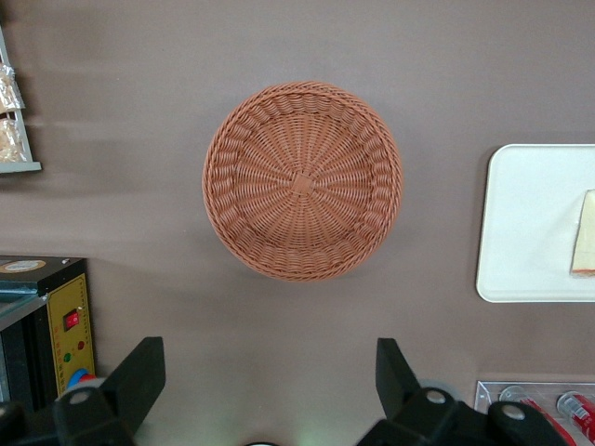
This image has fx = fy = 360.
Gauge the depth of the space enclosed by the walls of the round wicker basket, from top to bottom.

Approx. 4.4 centimeters.

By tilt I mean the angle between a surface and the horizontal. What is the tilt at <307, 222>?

Approx. 1°.

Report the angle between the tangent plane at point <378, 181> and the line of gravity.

Approx. 37°.

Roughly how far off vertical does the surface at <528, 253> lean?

Approx. 90°.

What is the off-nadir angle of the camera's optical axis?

Approx. 11°.

